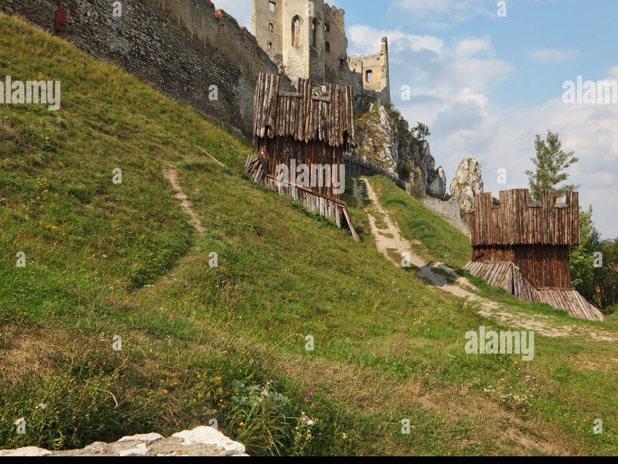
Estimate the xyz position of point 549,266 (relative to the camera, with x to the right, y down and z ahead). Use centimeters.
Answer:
(1002, 139, 1818)

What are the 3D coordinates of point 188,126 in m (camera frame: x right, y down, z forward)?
(-5.23, -4.59, 18.65)

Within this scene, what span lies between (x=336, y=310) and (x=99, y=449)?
7285 millimetres

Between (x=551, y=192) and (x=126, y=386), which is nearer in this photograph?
(x=126, y=386)

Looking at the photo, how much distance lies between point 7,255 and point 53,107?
7.68 m

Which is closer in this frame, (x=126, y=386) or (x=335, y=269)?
(x=126, y=386)

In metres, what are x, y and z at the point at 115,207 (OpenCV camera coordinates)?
(-4.26, -0.55, 9.52)

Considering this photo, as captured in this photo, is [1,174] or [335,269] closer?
[1,174]

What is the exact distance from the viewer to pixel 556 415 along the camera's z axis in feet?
21.2

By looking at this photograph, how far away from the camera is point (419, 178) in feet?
163

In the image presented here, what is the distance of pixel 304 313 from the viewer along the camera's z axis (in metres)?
9.16

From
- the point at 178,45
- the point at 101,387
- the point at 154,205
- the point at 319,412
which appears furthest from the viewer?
the point at 178,45

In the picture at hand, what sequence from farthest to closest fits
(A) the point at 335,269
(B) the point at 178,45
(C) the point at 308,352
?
(B) the point at 178,45 → (A) the point at 335,269 → (C) the point at 308,352

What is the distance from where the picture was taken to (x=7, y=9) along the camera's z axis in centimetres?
1576

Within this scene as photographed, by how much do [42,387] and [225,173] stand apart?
1263 centimetres

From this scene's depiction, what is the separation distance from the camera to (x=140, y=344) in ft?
16.4

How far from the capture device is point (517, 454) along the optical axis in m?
5.29

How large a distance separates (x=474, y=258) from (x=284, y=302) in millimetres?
13786

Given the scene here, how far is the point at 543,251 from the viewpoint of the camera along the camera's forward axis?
18.2 meters

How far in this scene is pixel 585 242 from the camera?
2420cm

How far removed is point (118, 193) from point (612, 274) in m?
26.6

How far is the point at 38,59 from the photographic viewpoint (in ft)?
45.5

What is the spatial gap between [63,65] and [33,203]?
30.1 feet
